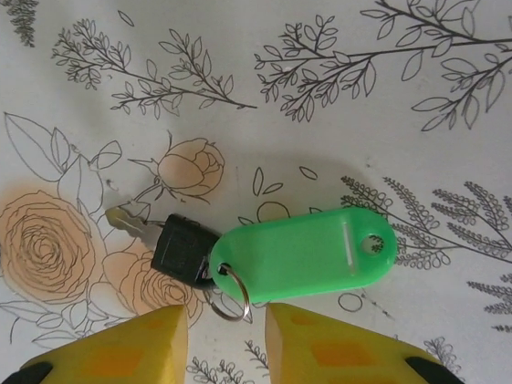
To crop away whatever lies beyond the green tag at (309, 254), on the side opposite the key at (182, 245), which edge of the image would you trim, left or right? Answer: Right
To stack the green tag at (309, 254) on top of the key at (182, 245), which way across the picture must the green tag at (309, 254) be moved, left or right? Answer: Left
